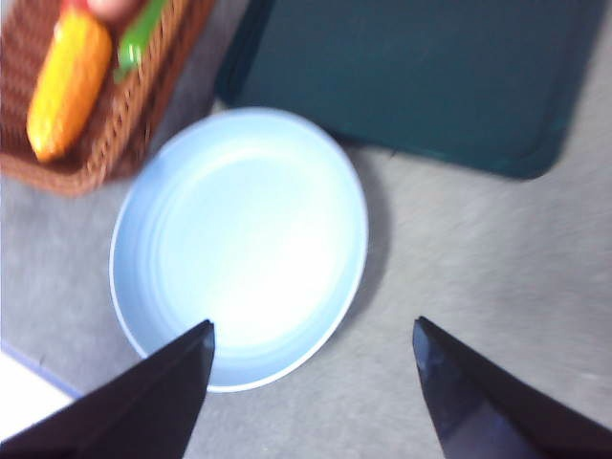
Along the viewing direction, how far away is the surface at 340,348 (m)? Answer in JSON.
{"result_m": 0.281}

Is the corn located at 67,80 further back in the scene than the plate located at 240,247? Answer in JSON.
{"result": true}

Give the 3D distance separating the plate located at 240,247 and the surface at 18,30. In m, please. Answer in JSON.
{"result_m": 0.303}

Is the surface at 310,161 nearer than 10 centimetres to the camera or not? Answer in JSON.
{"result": false}

